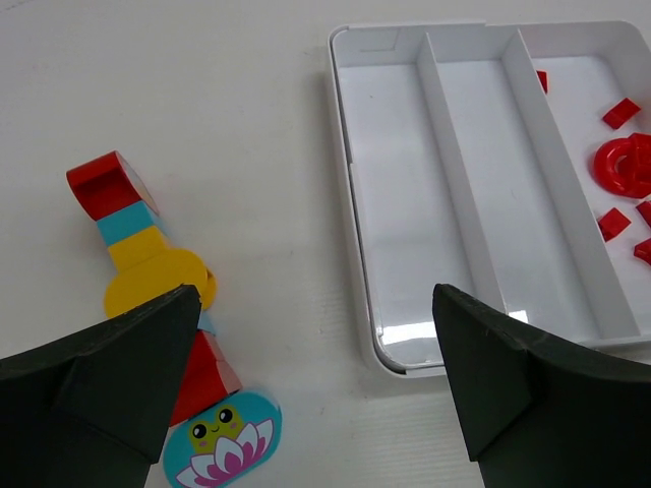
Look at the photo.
Query: Which side of the image has the white tray @ (471, 192) in it, right or left?
[1] left
[2] right
Result: 2
Query: Holding the gripper still, which way must the small red lego @ (613, 223) be shifted, left or right as the camera sees it, to end up at the gripper?
[1] right
[2] left
Result: 2
